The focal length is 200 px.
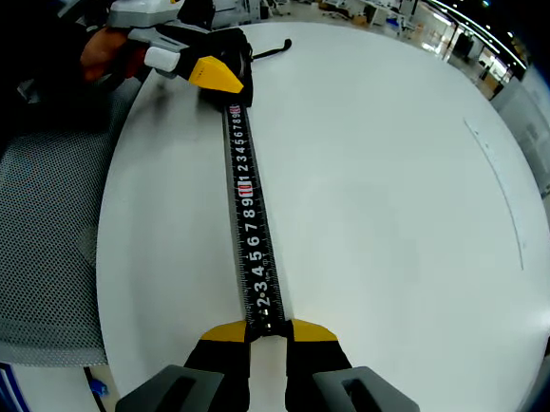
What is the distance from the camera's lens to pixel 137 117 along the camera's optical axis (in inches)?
8.59

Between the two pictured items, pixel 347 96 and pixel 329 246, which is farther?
pixel 347 96

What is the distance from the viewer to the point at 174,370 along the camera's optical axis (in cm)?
4.7

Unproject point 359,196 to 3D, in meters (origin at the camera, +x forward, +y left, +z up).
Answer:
(0.159, -0.071, 0.008)

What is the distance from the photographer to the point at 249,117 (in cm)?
19.9

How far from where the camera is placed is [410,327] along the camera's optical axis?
0.368ft

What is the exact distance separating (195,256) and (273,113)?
0.161 metres

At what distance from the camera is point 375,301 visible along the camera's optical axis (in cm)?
12.5

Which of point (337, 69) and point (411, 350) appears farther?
point (337, 69)

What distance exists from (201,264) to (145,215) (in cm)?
7.5

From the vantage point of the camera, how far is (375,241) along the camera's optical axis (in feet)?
0.471

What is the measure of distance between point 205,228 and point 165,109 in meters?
0.183

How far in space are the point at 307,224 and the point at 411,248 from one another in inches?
3.68

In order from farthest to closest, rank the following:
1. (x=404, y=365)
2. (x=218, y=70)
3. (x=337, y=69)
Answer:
(x=337, y=69) > (x=218, y=70) > (x=404, y=365)

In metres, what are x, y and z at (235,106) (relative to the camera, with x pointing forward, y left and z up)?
(0.188, 0.040, 0.103)

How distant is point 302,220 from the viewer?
152 mm

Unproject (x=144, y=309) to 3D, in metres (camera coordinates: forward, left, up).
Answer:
(0.125, 0.108, -0.084)

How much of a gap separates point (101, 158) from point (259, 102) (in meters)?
0.231

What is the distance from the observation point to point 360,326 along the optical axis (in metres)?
0.119

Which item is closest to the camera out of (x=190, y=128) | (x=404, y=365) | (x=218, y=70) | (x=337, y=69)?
(x=404, y=365)

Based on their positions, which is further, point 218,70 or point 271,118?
point 271,118

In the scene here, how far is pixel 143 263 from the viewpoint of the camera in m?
0.141

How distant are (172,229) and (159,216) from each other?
20 mm
